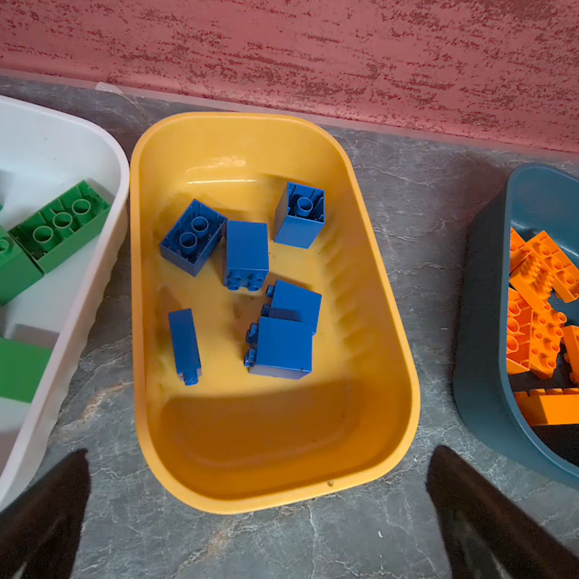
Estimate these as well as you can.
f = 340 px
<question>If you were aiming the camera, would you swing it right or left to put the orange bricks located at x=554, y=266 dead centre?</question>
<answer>right</answer>
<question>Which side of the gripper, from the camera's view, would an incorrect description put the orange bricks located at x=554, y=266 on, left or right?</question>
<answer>left</answer>
